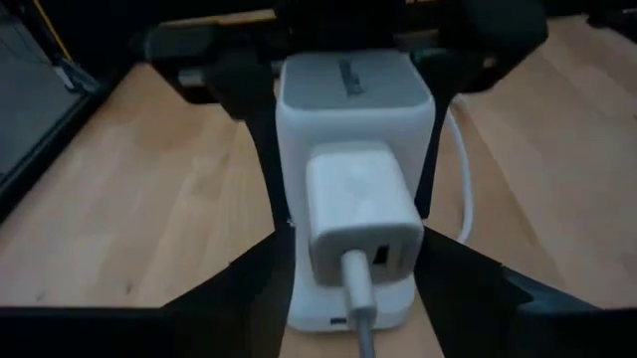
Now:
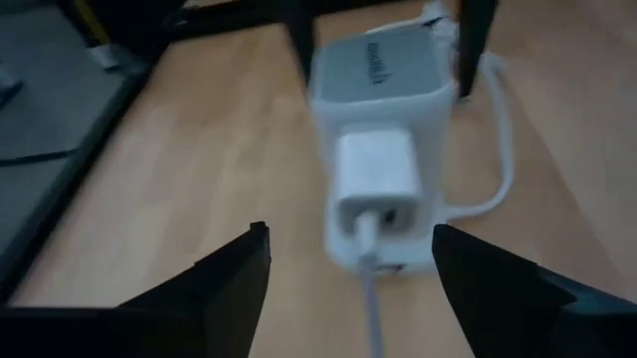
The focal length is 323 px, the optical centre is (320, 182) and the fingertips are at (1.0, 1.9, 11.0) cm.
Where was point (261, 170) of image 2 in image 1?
[218, 202]
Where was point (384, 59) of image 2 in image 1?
[359, 73]
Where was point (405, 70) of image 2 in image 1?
[384, 84]
